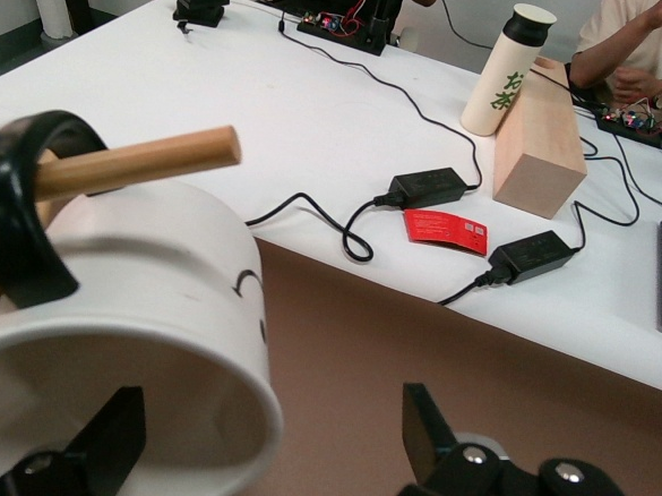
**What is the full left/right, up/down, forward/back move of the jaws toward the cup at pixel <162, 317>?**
left by 2.4cm, up by 4.5cm, back by 5.3cm

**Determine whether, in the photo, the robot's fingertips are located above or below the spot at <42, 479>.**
above

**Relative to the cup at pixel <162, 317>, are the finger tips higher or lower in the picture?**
lower

